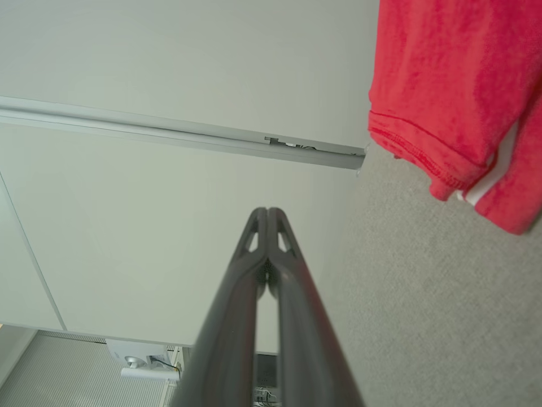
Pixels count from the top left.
Query: distance camera the surface at (401, 278)
Result: From where the picture was taken, the surface at (401, 278) is about 0.255 m away.
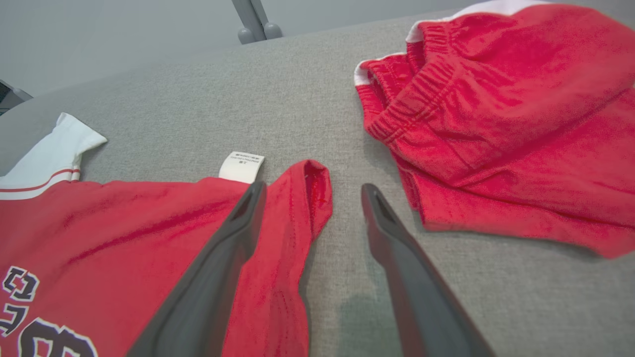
Query: distance camera the surface at (504, 77)
Result: From where the picture was taken, the surface at (504, 77) is about 0.146 m away.
